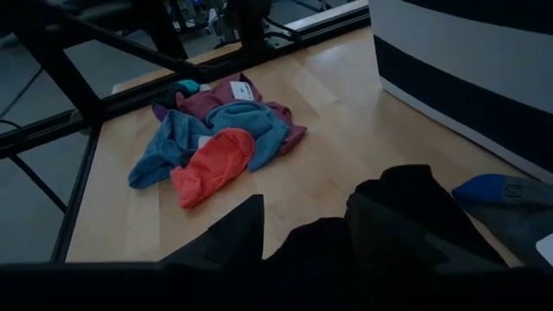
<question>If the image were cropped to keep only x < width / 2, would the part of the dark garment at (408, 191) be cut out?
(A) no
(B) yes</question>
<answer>B</answer>
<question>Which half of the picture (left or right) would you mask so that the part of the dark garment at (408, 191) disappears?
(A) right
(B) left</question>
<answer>A</answer>
